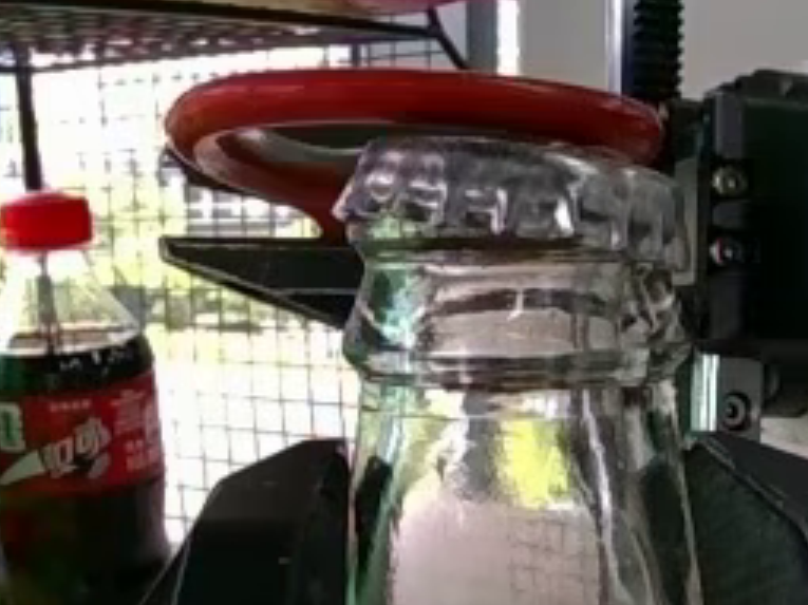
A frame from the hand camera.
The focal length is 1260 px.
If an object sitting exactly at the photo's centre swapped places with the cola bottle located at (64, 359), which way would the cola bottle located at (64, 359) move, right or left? right
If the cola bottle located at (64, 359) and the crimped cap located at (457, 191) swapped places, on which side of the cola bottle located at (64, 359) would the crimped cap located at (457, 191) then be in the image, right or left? left
